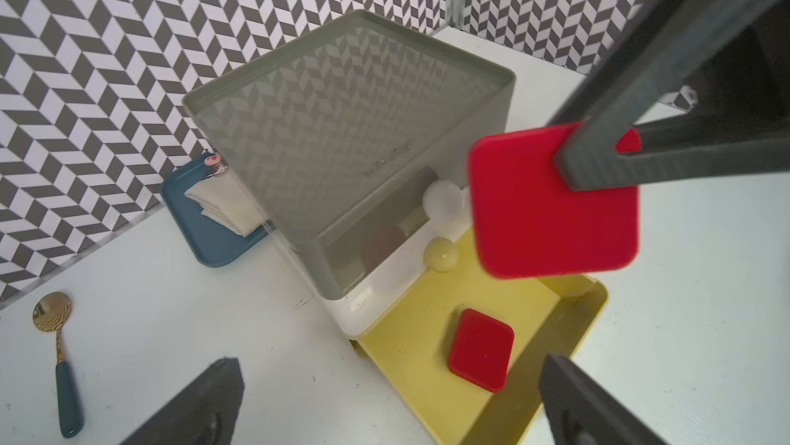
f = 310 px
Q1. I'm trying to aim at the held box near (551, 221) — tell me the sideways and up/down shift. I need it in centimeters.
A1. Just 6.4 cm right and 2.5 cm up.

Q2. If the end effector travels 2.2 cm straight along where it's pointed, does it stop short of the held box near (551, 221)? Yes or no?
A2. yes

